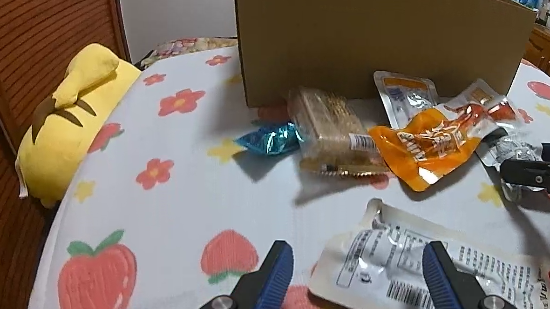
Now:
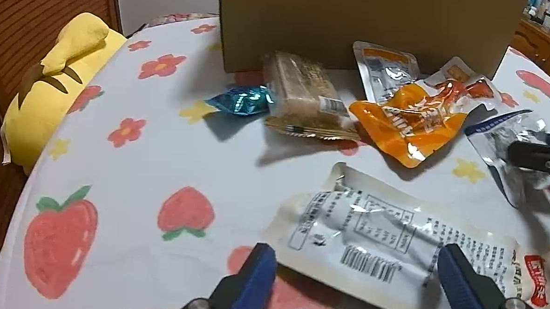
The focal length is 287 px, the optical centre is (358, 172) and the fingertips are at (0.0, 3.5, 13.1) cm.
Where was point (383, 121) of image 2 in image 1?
[398, 146]
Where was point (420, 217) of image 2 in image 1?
[454, 246]
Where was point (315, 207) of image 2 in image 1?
[359, 246]
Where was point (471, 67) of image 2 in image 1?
[494, 89]
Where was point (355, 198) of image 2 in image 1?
[395, 234]
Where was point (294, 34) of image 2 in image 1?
[312, 65]
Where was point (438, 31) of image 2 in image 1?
[453, 54]
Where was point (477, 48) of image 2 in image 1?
[490, 66]
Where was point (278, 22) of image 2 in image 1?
[298, 57]
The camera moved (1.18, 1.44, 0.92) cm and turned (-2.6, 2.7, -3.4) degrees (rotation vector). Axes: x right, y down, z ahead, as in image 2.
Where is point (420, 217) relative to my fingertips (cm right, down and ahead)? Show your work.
Same point in image 1: (454, 246)
Lens distortion: too large to triangulate
Depth by eye ≈ 14.3 cm
Right of the camera = (x − centre x) × depth / focal length = (420 − 358) × 14.3 / 287 = 3.1 cm
Down from the camera = (y − centre y) × depth / focal length = (217 − 172) × 14.3 / 287 = 2.2 cm
Offset = (right, down, depth) − fingertips = (3.1, 2.2, 14.3) − (0.0, 3.5, 13.1) = (3.1, -1.3, 1.2) cm
Is that point where the fingertips would close? maybe
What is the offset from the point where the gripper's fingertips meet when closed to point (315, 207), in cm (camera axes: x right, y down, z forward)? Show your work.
Same point in image 1: (359, 246)
Lens distortion: small
Corrected for the turn = (359, 246) rotated by (2.6, -2.7, 3.4) degrees = (342, 232)
Parallax in x = 342 − 315 = 27 px
Pixels from centre = 342 − 358 = -16 px
Depth = (focal length × move right − pixels from centre × move ahead) / parallax = (287 × 1.18 − (-16) × 0.92) / 27 = (338.66 − (-14.72)) / 27 = 353.38 / 27 = 13.1 cm
Right of the camera = (x − centre x) × depth / focal length = (315 − 358) × 13.1 / 287 = -2.0 cm
Down from the camera = (y − centre y) × depth / focal length = (207 − 172) × 13.1 / 287 = 1.6 cm
Offset = (right, down, depth) − fingertips = (-2.0, 1.6, 13.1) − (0.0, 3.5, 13.1) = (-2.0, -1.9, 0.0) cm
Is that point where the fingertips would close? maybe
